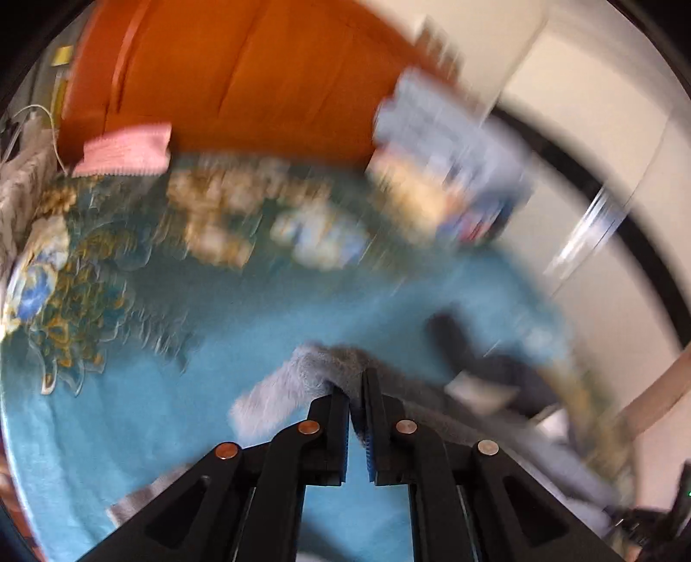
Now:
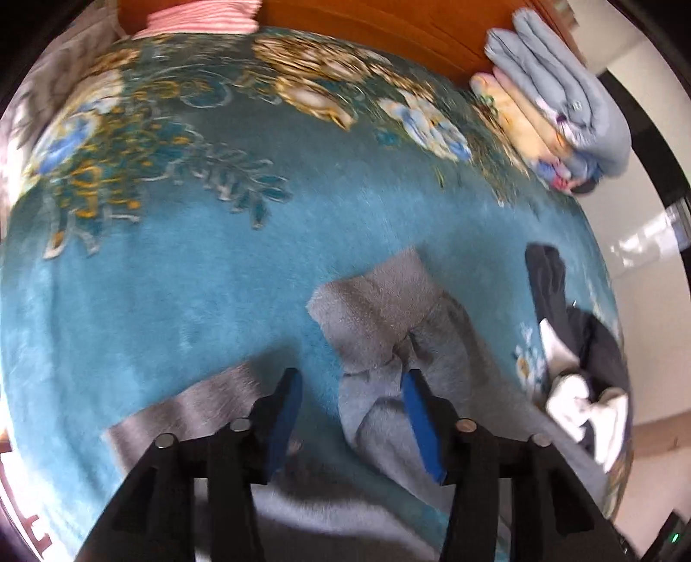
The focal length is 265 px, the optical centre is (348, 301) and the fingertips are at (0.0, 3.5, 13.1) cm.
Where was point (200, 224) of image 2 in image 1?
[144, 374]
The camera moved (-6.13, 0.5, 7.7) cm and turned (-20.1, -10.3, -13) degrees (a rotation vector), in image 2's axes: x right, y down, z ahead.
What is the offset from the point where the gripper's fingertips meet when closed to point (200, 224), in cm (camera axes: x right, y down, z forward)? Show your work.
Same point in image 1: (144, 374)
Lens distortion: too large to triangulate
Depth by eye ≈ 15.6 cm
Right of the camera ≈ -10.2 cm
Down from the camera ≈ -5.3 cm
From the fingertips = (right, down, depth) − fingertips = (-10.2, -5.3, 15.6) − (0.0, 3.5, 13.1) = (-10.2, -8.8, 2.5) cm
If I closed now, would that point be between the fingertips? no
